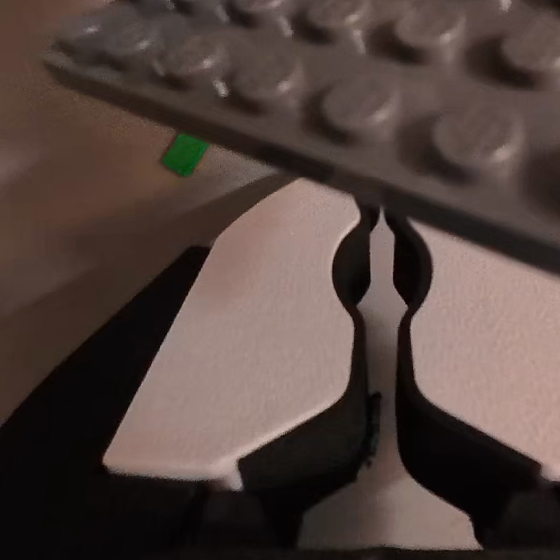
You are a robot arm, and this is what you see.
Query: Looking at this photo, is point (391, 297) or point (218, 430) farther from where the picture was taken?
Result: I think point (391, 297).
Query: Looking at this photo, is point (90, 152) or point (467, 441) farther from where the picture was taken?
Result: I think point (90, 152).
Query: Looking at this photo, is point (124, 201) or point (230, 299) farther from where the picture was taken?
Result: I think point (124, 201).
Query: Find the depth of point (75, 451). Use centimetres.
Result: 7.4cm or so.
